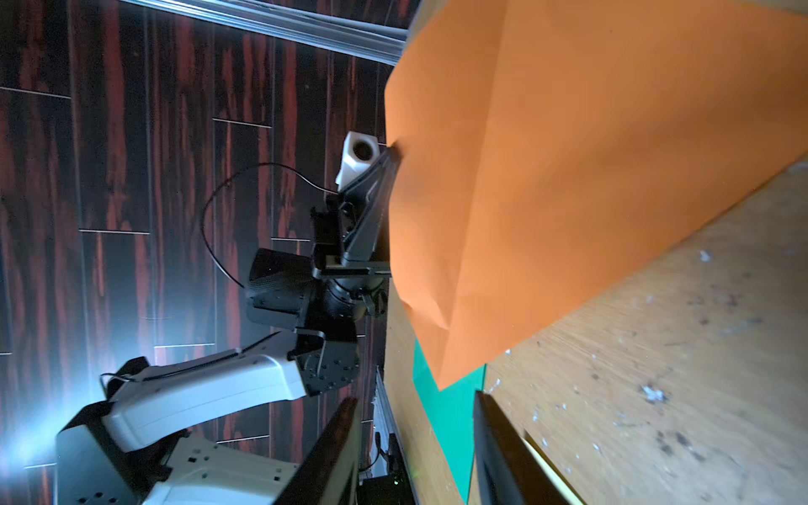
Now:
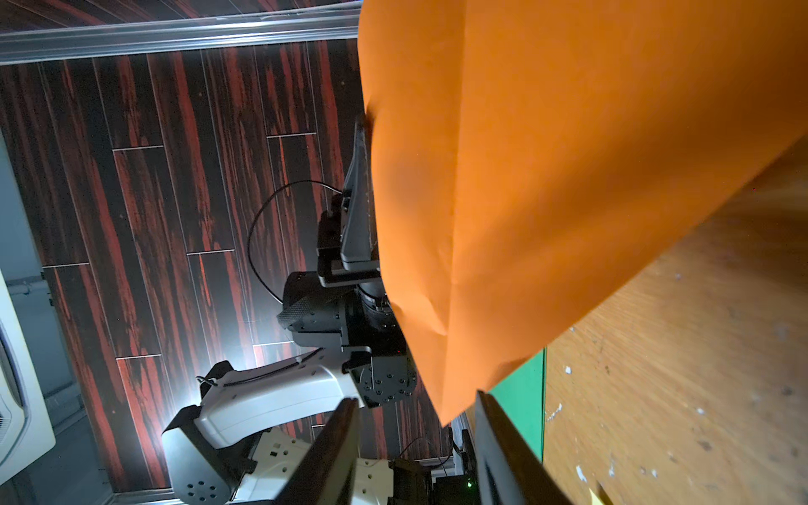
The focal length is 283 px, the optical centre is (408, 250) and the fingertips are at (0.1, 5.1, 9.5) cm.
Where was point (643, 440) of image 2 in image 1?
[559, 386]
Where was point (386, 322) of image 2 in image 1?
[344, 312]
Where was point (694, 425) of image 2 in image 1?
[589, 366]
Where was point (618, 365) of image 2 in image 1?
[546, 339]
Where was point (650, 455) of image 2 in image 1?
[562, 395]
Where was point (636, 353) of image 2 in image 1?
[558, 328]
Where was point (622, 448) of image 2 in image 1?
[544, 397]
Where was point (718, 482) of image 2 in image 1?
[601, 397]
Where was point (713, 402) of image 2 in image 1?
[601, 348]
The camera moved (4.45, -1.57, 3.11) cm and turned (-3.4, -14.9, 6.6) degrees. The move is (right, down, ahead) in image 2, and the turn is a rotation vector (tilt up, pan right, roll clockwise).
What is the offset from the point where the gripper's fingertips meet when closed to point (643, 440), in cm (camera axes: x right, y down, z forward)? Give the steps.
Match in image 1: (559, 386)
Lens distortion: small
With the camera's turn undone = (559, 386) rotated by (3.4, 14.9, -6.6) degrees = (683, 366)
Shift in y = 366 - 440 = -74 px
Pixels from centre = 366 - 250 = 116 px
Depth = (focal length * move down - pixels from centre * move ahead) / shift = (283 * (-1.57) - 116 * 3.11) / (-74) = (-444.31 - 360.76) / (-74) = -805.07 / (-74) = 10.9 cm
Right of the camera ~ 9.0 cm
Down from the camera ~ 6.9 cm
From the fingertips = (right, down, depth) - fingertips = (9.0, 6.9, 10.9) - (0.1, 5.1, 9.5) = (8.9, 1.8, 1.4) cm
Would closing now pinch that exact spot? no
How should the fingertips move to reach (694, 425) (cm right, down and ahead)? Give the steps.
Match in image 1: (589, 366)
Lens distortion: small
With the camera's turn undone = (589, 366) rotated by (3.4, 14.9, -6.6) degrees = (726, 342)
Shift in y = 342 - 425 = -83 px
Pixels from centre = 342 - 250 = 92 px
Depth = (focal length * move down - pixels from centre * move ahead) / shift = (283 * (-1.57) - 92 * 3.11) / (-83) = (-444.31 - 286.12) / (-83) = -730.43 / (-83) = 8.8 cm
Right of the camera ~ 8.9 cm
Down from the camera ~ 5.1 cm
From the fingertips = (right, down, depth) - fingertips = (8.9, 5.1, 8.8) - (0.1, 5.1, 9.5) = (8.8, 0.0, -0.7) cm
Would closing now pinch that exact spot? no
